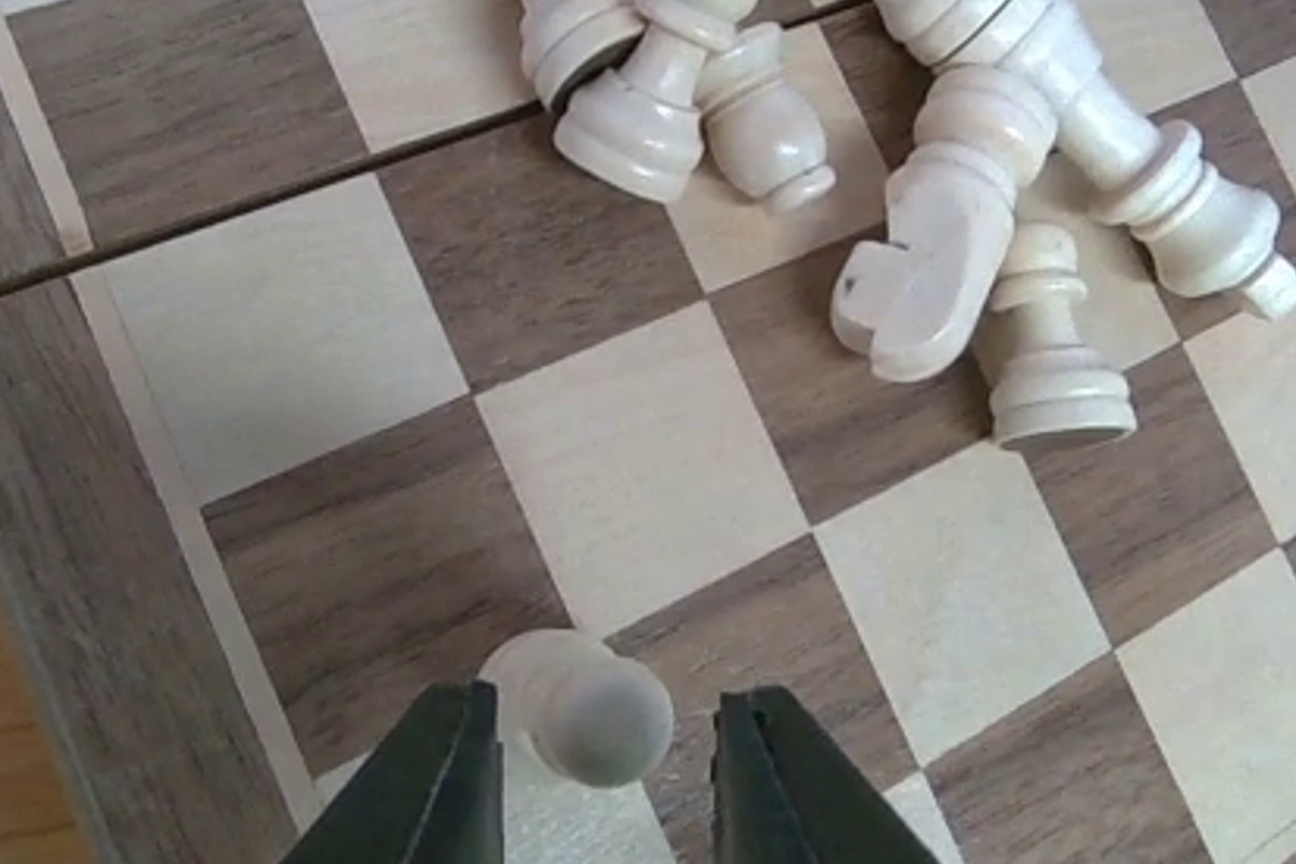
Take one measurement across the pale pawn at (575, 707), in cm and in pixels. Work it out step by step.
True size ≈ 1.1 cm
Edge pixels: (539, 763), (613, 651)
Size in pixels = √((613 - 539)² + (763 - 651)²) = 134 px
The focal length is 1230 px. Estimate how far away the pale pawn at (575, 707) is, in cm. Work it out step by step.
Depth = focal length · true size / size in pixels = 1230 · 1.1 / 134 = 10.1 cm
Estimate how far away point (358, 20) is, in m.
0.141
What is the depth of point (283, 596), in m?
0.125
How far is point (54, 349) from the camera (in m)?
0.124
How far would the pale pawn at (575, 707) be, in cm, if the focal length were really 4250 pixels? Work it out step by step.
Depth = focal length · true size / size in pixels = 4250 · 1.1 / 134 = 34.9 cm
